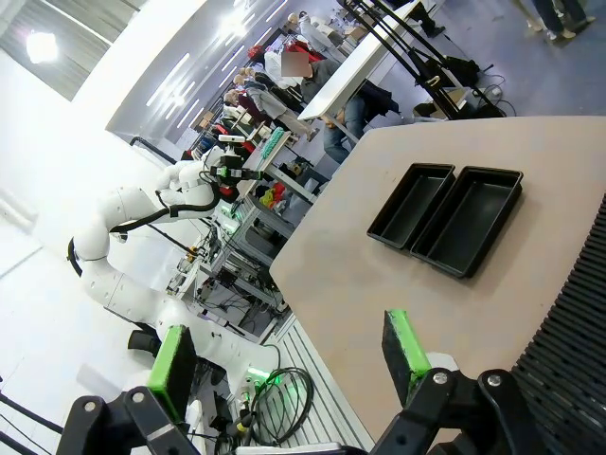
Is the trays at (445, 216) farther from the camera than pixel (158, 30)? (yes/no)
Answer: no
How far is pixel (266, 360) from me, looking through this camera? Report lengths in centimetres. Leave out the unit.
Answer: 101
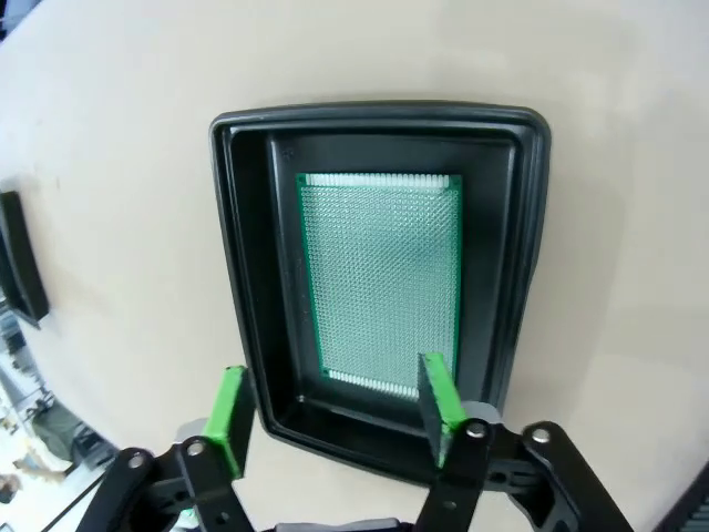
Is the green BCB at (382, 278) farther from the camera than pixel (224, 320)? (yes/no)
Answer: no
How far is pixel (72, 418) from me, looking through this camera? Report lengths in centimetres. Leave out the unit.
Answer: 199
